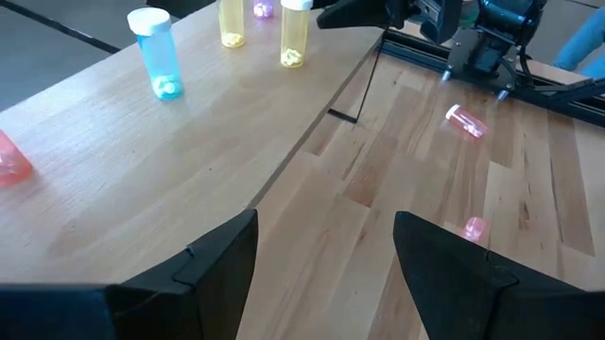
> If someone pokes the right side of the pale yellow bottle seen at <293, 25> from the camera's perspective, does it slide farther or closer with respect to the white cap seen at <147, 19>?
Closer
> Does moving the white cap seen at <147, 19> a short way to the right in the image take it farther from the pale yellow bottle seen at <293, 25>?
No
